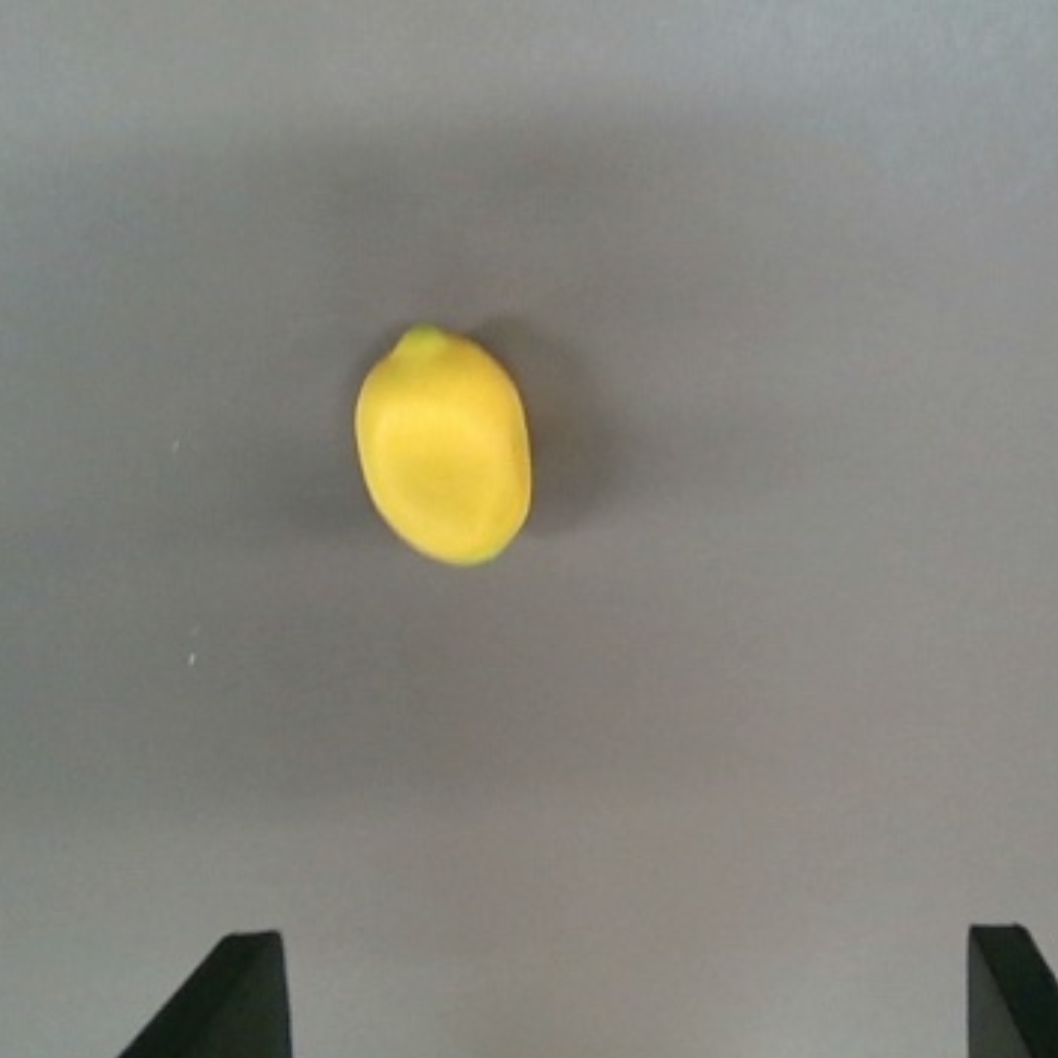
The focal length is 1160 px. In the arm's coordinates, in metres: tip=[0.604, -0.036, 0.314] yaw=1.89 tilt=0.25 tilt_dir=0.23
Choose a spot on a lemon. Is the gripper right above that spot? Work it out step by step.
Lemon: pixel (442, 442)
Where the gripper would land: (687, 394)
Error right in the picture ≈ -0.087 m
Error up in the picture ≈ -0.004 m
Picture right, in the arm's axes = (cos(yaw), sin(yaw)) = (cos(1.89), sin(1.89)) = (-0.314, 0.949)
Picture up, in the arm's axes = (-sin(yaw), cos(yaw)) = (-0.949, -0.314)
Move = error right × picture right + error up × picture up = -0.087 × (-0.314, 0.949) + (-0.004) × (-0.949, -0.314) = (0.031, -0.081) m
Goal = tip + move = (0.604, -0.036) + (0.031, -0.081) = (0.635, -0.117) m
Distance to move = √(0.031² + (-0.081)²) = 0.087 m
Lined up (within 0.02 m)? 0.087 ≥ 0.02, so no
